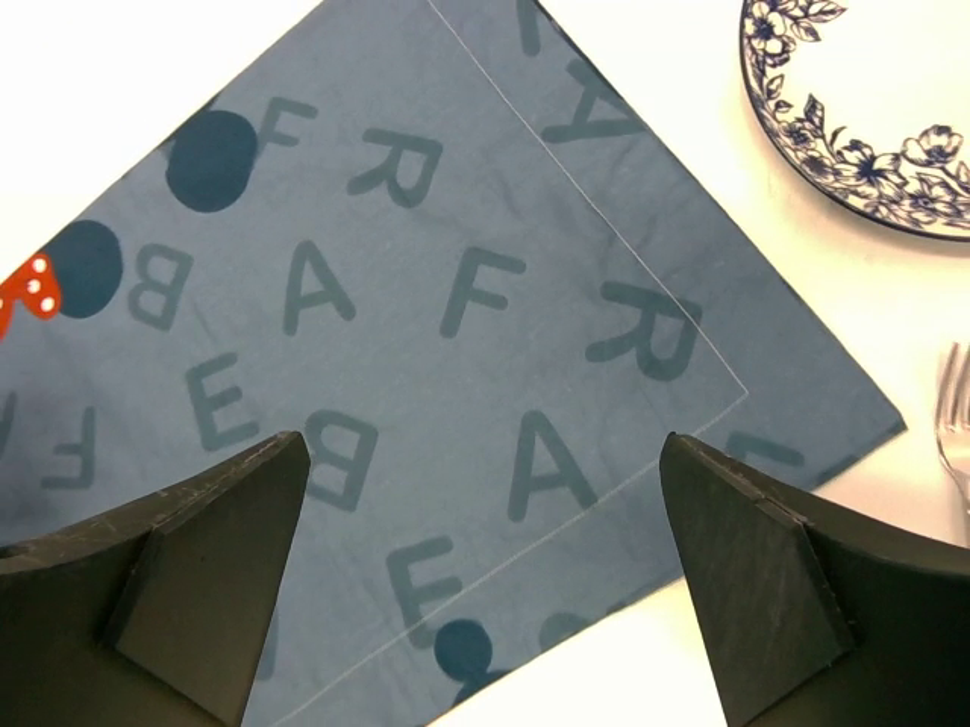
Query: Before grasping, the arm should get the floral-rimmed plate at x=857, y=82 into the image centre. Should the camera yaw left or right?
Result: right
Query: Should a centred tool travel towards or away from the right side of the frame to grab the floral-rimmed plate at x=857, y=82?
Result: towards
